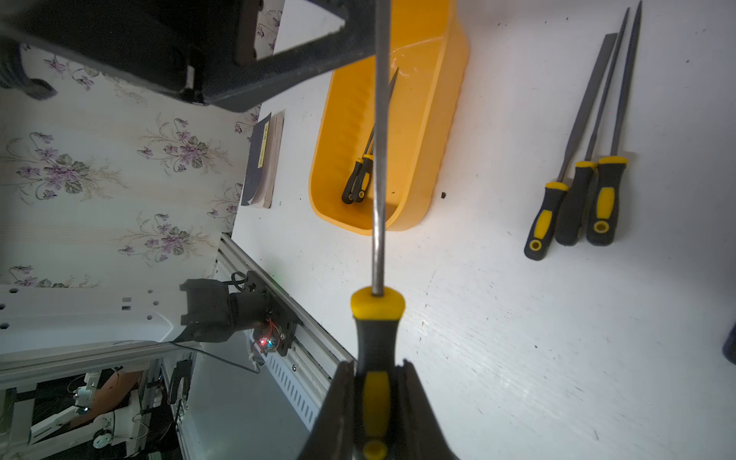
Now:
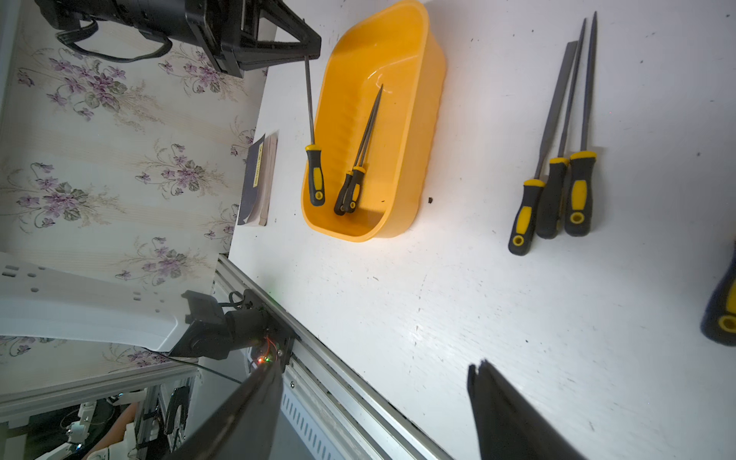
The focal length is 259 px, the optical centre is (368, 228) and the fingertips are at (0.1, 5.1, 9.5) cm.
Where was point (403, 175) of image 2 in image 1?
[419, 168]
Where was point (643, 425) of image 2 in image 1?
[649, 439]
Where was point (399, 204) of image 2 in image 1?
[412, 199]
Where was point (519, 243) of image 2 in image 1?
[536, 248]
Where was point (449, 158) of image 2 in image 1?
[466, 152]
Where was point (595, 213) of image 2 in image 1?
[621, 222]
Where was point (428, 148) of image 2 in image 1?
[444, 141]
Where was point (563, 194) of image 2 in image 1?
[587, 200]
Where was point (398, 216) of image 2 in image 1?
[409, 210]
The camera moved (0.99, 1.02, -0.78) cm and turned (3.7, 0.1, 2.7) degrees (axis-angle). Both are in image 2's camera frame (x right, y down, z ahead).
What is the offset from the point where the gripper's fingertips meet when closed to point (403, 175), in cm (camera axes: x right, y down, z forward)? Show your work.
In image 1: (419, 168)
Lens distortion: small
Corrected for the turn = (419, 168) rotated by (-3.7, -0.1, -2.7) degrees = (415, 183)
Disparity in x = 415 − 403 = 12 px
Pixels from centre = 415 − 368 = 47 px
Depth = (focal length × move right − pixels from centre × move ahead) / disparity = (259 × 0.99 − 47 × (-0.78)) / 12 = (256.41 − (-36.66)) / 12 = 293.07 / 12 = 24.4 cm
Right of the camera ≈ 3.4 cm
Down from the camera ≈ -4.7 cm
From the fingertips = (right, down, depth) − fingertips = (3.4, -4.7, 24.4) − (0.1, 5.1, 9.5) = (3.3, -9.8, 14.9) cm
Is that point where the fingertips would close? no
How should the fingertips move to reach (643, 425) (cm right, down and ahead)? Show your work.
In image 1: (649, 439)
Lens distortion: small
Corrected for the turn = (649, 439) rotated by (-3.7, -0.1, -2.7) degrees = (674, 453)
Disparity in x = 674 − 643 = 31 px
Pixels from centre = 674 − 368 = 306 px
Depth = (focal length × move right − pixels from centre × move ahead) / disparity = (259 × 0.99 − 306 × (-0.78)) / 31 = (256.41 − (-238.68)) / 31 = 495.09 / 31 = 16.0 cm
Right of the camera ≈ 17.1 cm
Down from the camera ≈ 11.4 cm
From the fingertips = (right, down, depth) − fingertips = (17.1, 11.4, 16.0) − (0.1, 5.1, 9.5) = (17.0, 6.3, 6.5) cm
Is that point where the fingertips would close? no
